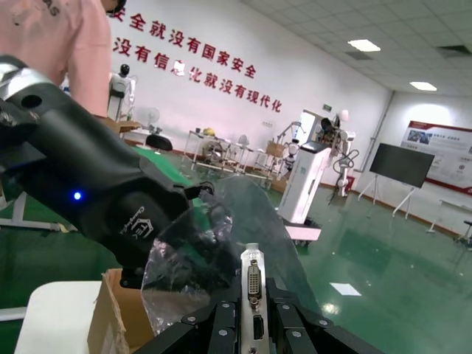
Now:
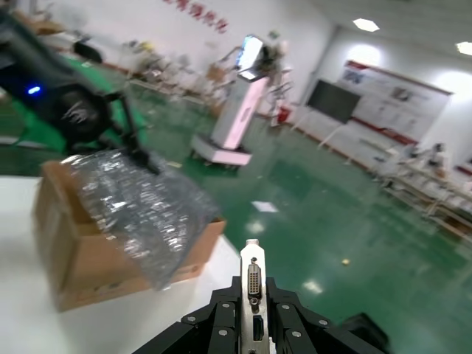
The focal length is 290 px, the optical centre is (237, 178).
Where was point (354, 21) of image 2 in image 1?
[411, 84]
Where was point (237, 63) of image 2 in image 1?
[294, 137]
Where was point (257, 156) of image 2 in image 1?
[326, 229]
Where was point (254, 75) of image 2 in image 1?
[317, 146]
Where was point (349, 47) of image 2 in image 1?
[409, 109]
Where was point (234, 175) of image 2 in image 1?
[305, 252]
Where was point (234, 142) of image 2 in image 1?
[302, 216]
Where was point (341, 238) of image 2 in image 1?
[452, 330]
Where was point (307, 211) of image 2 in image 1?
[398, 292]
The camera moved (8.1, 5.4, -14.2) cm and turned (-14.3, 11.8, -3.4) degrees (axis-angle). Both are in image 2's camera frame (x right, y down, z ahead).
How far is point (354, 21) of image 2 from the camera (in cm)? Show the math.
Match in image 1: (411, 84)
Lens distortion: small
With the camera's turn undone = (411, 84) rotated by (14.3, -11.8, 3.4) degrees = (359, 19)
Parallax in x = 359 - 354 = 5 px, too small to triangulate
Depth ~ 743.7 cm
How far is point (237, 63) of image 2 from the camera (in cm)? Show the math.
Match in image 1: (294, 137)
Lens distortion: small
With the camera's turn undone = (294, 137) rotated by (14.3, -11.8, 3.4) degrees = (240, 62)
Parallax in x = 240 - 237 = 3 px, too small to triangulate
Depth ~ 687.4 cm
